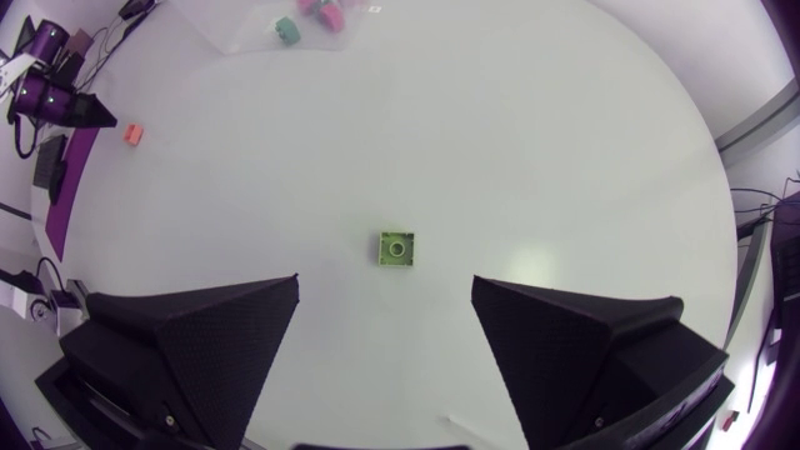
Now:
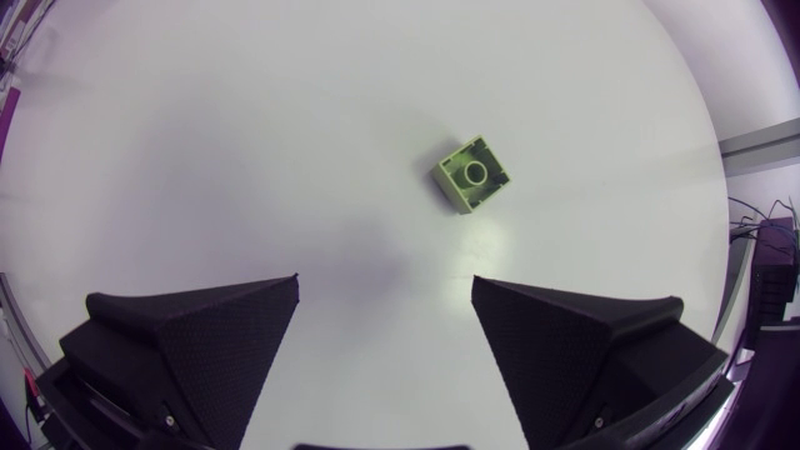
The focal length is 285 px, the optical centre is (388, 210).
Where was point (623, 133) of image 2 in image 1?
[616, 151]
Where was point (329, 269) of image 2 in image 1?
[445, 245]
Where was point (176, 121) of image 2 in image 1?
[330, 159]
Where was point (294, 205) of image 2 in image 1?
[423, 209]
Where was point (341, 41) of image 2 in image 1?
[436, 112]
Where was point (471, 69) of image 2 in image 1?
[513, 125]
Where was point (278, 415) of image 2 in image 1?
[405, 355]
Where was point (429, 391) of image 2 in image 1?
hidden
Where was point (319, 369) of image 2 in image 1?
[439, 312]
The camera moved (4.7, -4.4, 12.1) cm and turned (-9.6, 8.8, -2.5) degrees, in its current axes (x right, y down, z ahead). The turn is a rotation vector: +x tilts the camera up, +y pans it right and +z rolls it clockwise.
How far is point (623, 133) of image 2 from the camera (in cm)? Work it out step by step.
Same point in image 1: (616, 151)
Lens distortion: too large to triangulate
Depth by eye ≈ 18.8 cm
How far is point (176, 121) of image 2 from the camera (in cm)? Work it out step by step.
Same point in image 1: (330, 159)
Lens distortion: too large to triangulate
Depth by eye ≈ 15.3 cm
